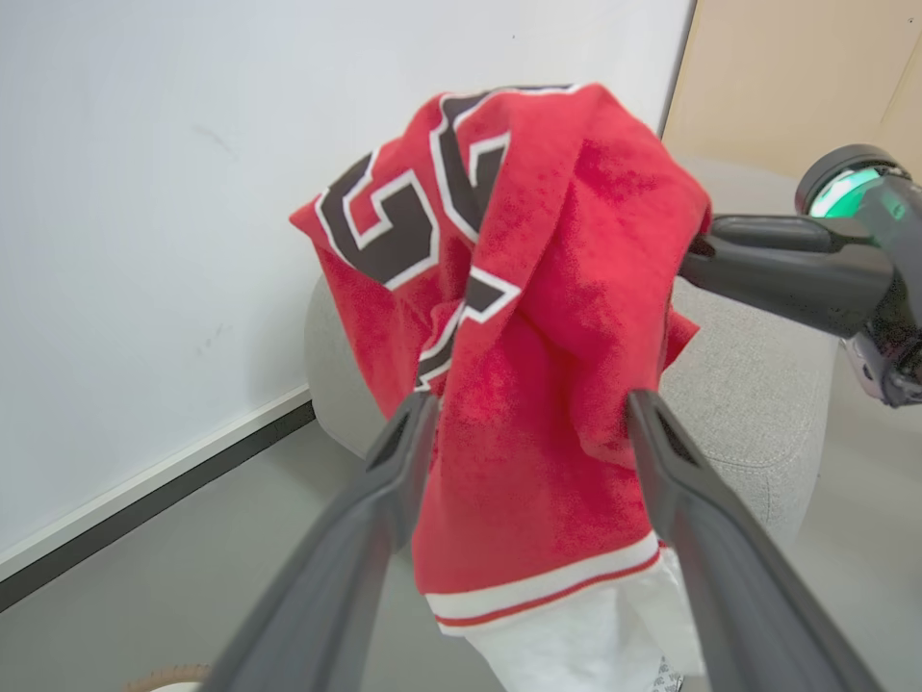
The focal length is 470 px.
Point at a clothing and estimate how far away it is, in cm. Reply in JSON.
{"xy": [504, 229], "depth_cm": 10.7}
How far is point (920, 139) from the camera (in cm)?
115.0
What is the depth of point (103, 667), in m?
0.452
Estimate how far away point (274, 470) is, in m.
0.684
